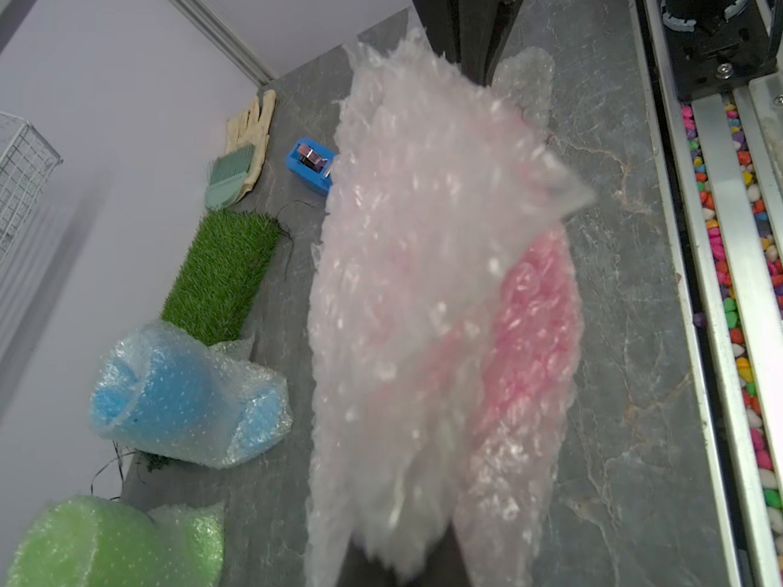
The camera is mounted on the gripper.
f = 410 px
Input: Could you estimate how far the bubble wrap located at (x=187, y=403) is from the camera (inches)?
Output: 15.1
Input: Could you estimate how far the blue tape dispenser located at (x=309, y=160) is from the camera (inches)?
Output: 23.2
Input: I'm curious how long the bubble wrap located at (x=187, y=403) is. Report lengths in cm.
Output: 19.3
